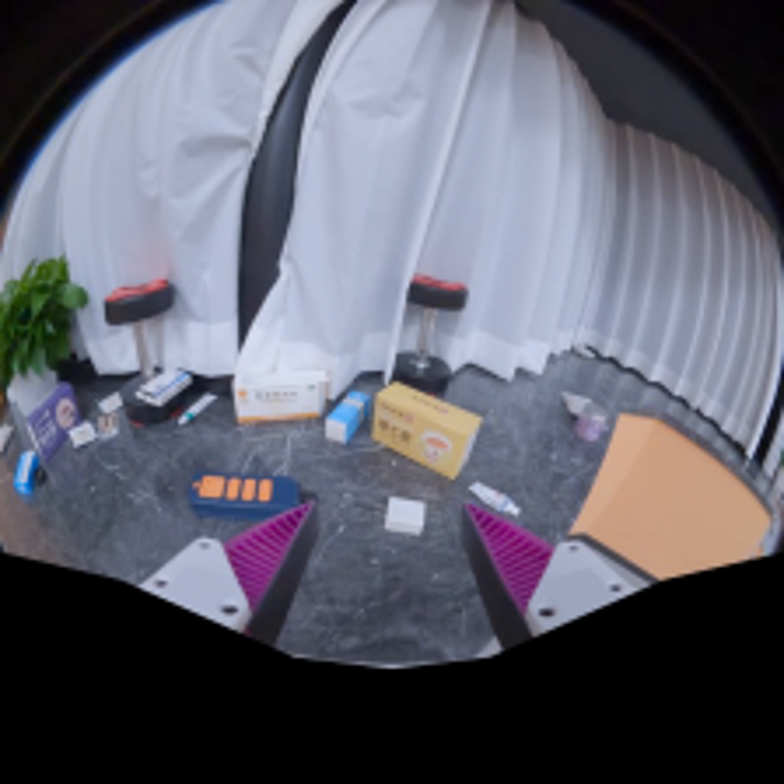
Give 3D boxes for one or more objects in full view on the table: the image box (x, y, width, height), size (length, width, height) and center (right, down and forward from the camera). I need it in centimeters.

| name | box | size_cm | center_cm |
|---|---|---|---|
| dark blue power strip | [189, 472, 112, 50] | [16.1, 5.9, 3.5] | [-20.7, 15.2, 37.5] |
| white small box | [385, 497, 39, 39] | [4.9, 4.4, 2.4] | [1.7, 17.6, 40.8] |

